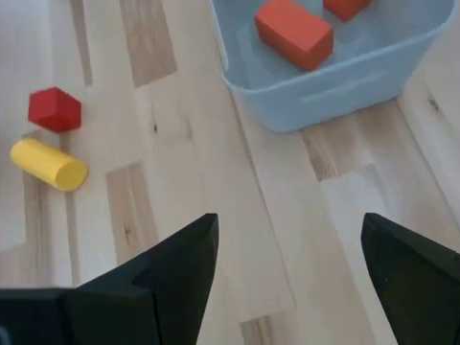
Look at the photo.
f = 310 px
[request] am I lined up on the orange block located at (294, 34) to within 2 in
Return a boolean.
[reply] False
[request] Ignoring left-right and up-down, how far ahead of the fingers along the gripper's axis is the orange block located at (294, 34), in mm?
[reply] 164 mm
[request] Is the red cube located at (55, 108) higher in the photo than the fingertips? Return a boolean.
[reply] True
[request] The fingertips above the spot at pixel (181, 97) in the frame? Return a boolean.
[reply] False
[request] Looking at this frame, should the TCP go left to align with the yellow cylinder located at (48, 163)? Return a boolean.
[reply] True
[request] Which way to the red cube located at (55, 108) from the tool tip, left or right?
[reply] Left
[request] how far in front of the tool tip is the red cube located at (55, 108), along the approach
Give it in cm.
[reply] 17.8 cm
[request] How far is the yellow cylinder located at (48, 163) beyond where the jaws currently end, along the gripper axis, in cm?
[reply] 14.8 cm
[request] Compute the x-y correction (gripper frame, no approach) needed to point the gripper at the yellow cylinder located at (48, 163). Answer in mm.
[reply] 190 mm left, 26 mm down
